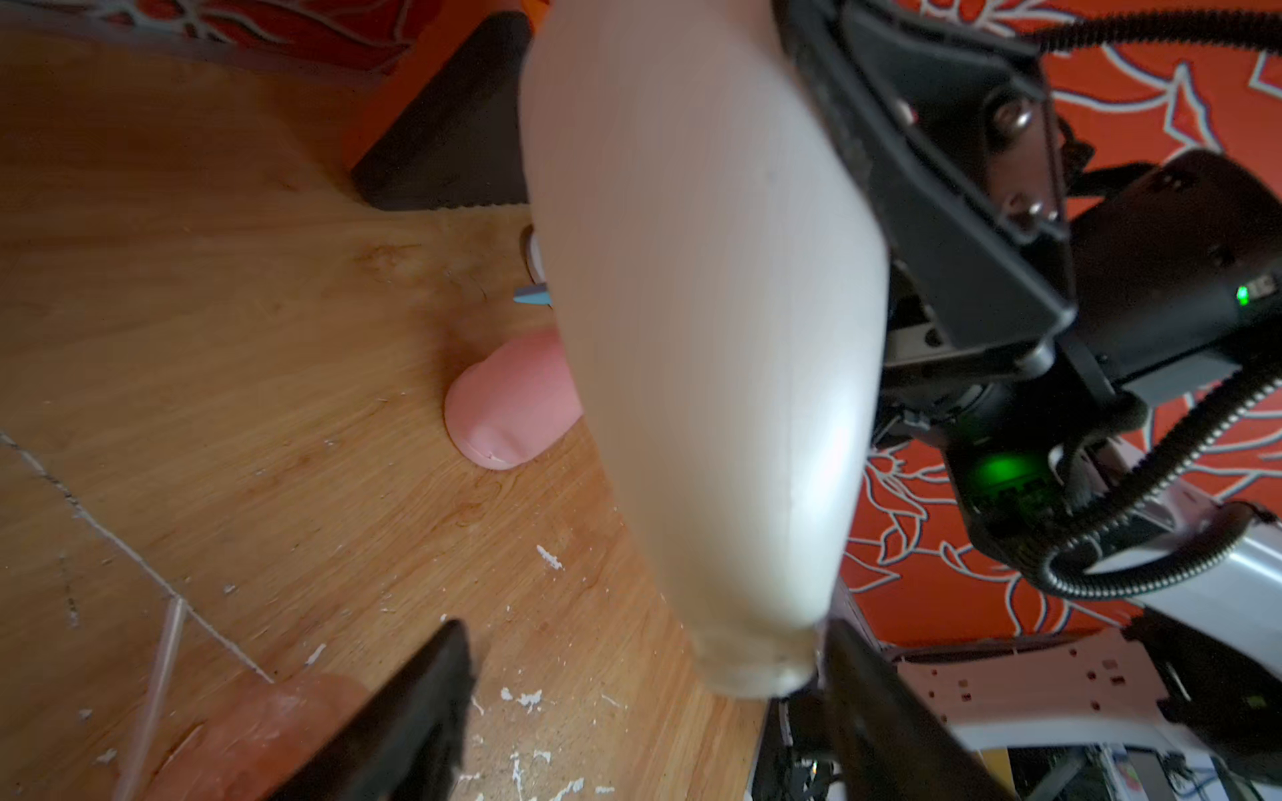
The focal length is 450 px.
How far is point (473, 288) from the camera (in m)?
0.409
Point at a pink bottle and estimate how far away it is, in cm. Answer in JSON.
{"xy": [514, 404], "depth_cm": 31.0}
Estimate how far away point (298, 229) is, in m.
0.310
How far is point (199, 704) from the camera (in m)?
0.203
